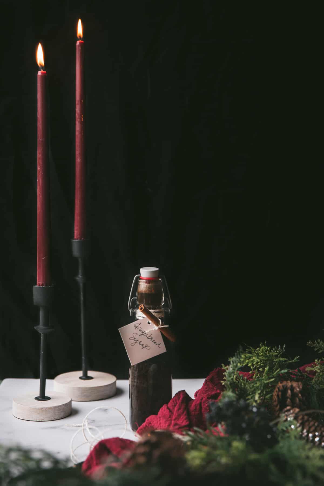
Question: Check which of the red cloth napkin and the black metal candlestick holder at (73, 378) is farther from the camera.
Answer: the black metal candlestick holder

Question: What depth does the camera see the coiled white string at (87, 428) at?
Answer: 36.0 inches

Question: what's the real distance the black metal candlestick holder at (73, 378) to the pine cone at (159, 452)
Answer: 17.1 inches

Question: depth of the surface at (307, 23)
Answer: 47.0 inches

Question: What's the z-distance of the glass bottle at (159, 366) from the camera?
Answer: 38.1 inches

Question: Say the depth of the pine cone at (159, 452).
Answer: 27.7 inches

